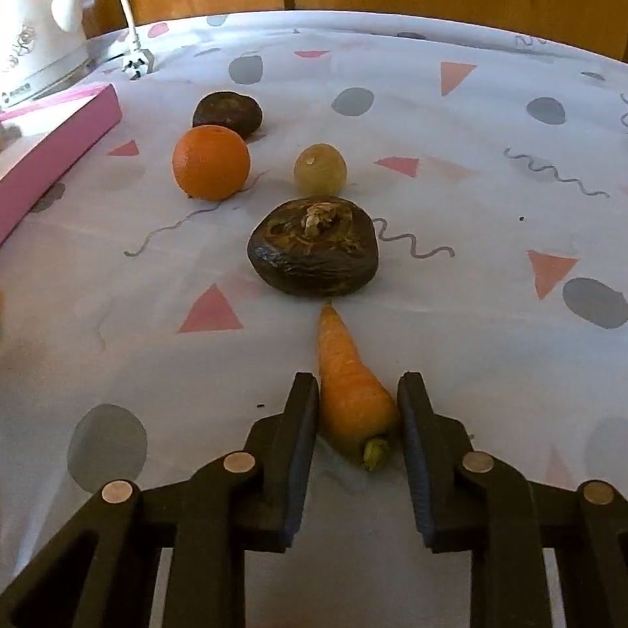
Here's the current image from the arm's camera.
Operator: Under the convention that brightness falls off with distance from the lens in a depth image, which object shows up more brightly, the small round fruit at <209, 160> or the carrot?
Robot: The carrot
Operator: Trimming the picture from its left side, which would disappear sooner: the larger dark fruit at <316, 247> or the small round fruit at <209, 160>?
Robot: The small round fruit
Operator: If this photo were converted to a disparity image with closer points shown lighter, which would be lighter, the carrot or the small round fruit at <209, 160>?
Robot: The carrot
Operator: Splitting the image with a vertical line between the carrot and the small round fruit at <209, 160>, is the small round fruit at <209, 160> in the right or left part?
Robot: Left
